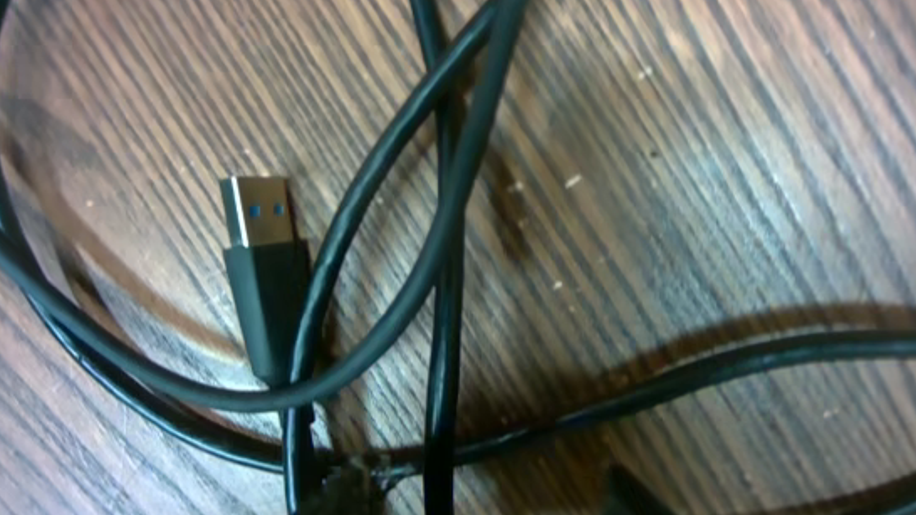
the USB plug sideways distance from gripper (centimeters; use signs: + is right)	-4.4
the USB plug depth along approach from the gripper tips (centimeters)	2.3
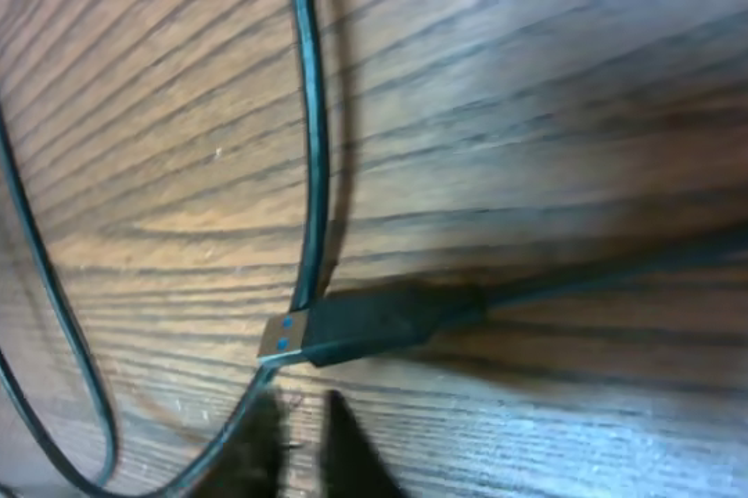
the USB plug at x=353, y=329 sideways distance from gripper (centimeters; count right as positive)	0.9
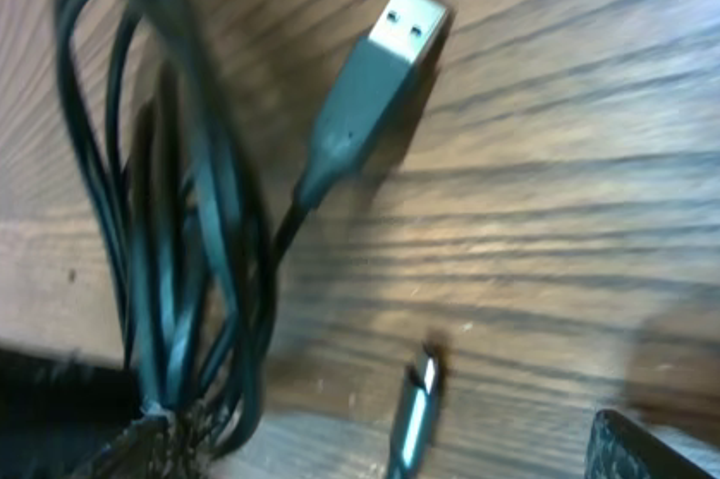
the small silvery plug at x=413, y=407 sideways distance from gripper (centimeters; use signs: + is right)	0.3
